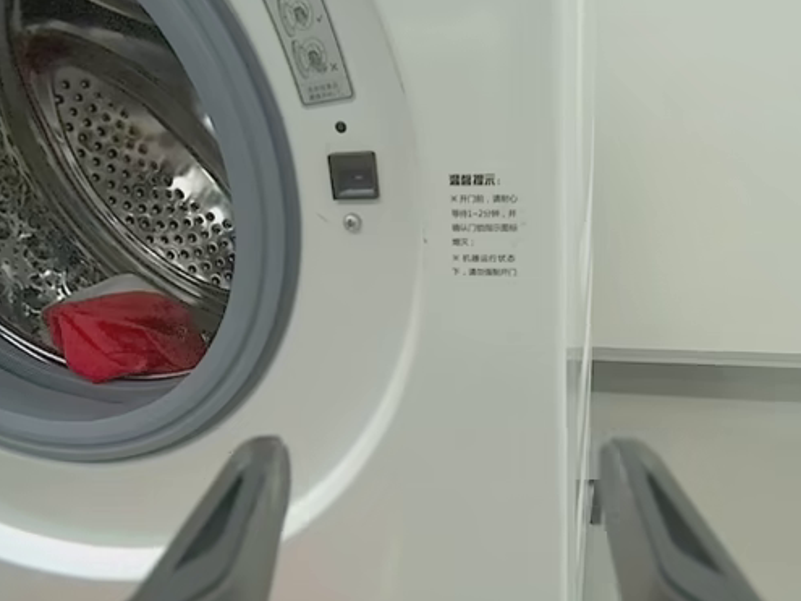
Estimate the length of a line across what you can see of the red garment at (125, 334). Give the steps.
Actual span ≈ 9.4 cm
Endpoints: (55, 344), (195, 326)
Span in the image = sqrt((195 - 55)^2 + (344 - 326)^2) = 141 px
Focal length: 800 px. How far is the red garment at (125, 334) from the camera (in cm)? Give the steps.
Depth = focal length * actual span / span in the image = 800 * 9.4 / 141 = 53.3 cm
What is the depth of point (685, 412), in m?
0.946
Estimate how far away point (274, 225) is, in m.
0.346
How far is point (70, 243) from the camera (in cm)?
69.4
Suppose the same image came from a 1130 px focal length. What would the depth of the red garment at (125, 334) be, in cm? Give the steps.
Depth = focal length * actual span / span in the image = 1130 * 9.4 / 141 = 75.3 cm
